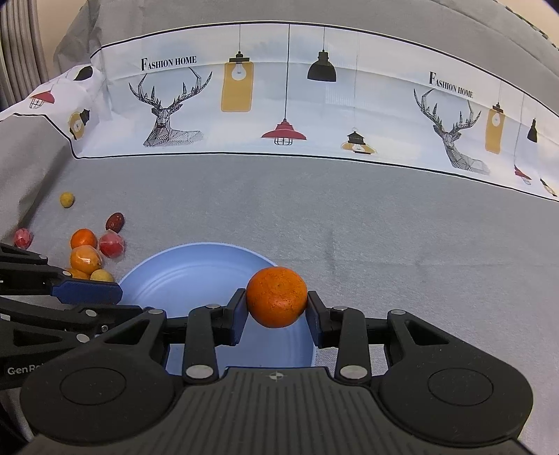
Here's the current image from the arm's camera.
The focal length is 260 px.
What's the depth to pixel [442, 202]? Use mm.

362 millimetres

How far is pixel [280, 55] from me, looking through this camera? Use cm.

43.0 centimetres

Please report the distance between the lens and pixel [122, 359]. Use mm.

55 millimetres

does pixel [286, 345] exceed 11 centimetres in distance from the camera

Yes

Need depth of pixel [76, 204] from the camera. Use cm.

33.7 centimetres

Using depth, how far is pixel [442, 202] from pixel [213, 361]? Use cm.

42.2 centimetres

